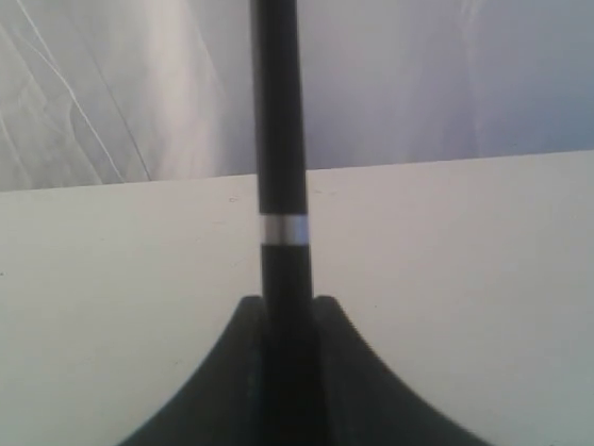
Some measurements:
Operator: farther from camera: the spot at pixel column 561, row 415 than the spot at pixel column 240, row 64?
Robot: No
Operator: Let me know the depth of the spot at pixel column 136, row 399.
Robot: ~342 mm
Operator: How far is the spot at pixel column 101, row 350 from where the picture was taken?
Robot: ~385 mm
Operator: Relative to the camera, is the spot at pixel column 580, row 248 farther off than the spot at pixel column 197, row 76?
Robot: No
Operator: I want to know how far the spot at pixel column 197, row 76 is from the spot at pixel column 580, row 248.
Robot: ~402 mm
